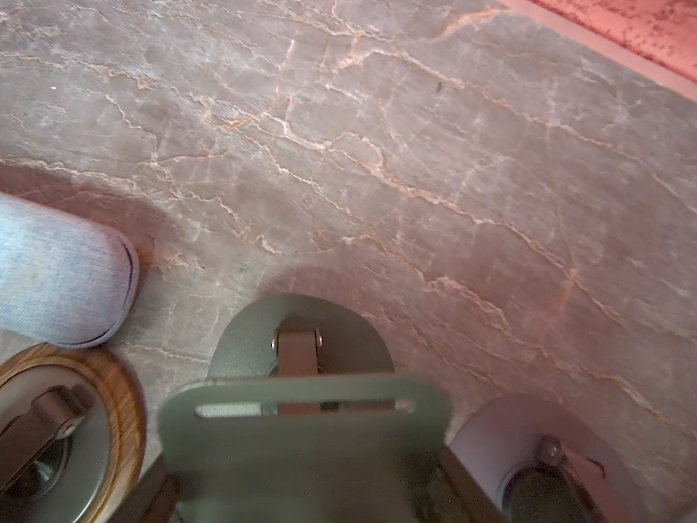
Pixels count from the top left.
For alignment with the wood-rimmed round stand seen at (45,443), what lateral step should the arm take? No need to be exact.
Left 11 cm
